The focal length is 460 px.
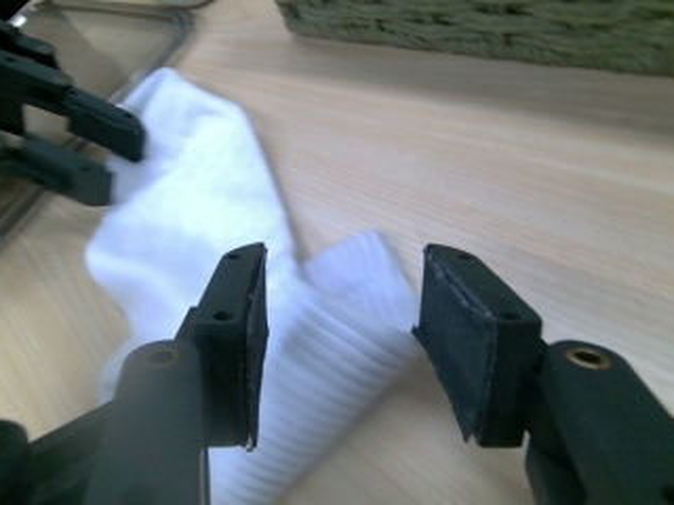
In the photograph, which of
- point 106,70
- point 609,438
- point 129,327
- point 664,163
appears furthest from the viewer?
point 106,70

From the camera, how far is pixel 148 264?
0.598 feet

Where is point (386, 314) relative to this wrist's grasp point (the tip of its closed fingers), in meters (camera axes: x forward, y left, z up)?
(0.011, -0.012, -0.010)

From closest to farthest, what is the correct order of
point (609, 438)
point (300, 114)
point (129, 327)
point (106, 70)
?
point (609, 438), point (129, 327), point (300, 114), point (106, 70)

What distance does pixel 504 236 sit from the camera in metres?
0.137

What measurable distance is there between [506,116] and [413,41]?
57mm

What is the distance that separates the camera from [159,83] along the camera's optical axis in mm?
244

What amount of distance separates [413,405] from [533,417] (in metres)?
0.054

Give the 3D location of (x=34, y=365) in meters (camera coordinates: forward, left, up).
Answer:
(0.184, 0.128, -0.048)

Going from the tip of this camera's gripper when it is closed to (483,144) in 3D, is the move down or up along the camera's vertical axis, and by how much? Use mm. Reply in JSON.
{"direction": "up", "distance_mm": 43}

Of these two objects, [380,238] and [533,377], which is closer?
[533,377]

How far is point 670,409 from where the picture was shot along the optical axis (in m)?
0.104

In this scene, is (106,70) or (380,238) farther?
(106,70)

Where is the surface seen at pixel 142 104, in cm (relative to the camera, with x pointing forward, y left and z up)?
(24.3, 10.7, 8.1)

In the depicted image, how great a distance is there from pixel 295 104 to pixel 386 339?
0.437 ft

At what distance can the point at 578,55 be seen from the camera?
0.153 meters

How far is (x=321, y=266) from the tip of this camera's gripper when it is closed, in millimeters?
38

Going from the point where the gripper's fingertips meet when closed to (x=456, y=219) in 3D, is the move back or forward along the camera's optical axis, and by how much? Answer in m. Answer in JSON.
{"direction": "forward", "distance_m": 0.034}

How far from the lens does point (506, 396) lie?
7.4 centimetres

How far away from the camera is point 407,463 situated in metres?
0.117

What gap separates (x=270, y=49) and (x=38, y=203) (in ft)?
0.502

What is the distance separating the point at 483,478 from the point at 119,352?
0.436 feet

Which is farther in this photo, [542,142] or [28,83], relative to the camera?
[28,83]

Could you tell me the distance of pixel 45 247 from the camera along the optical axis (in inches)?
8.79

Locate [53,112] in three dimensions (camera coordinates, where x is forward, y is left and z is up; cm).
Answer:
(21.8, 14.2, 7.0)

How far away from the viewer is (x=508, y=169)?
14.9 centimetres

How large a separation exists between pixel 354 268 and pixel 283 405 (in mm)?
53
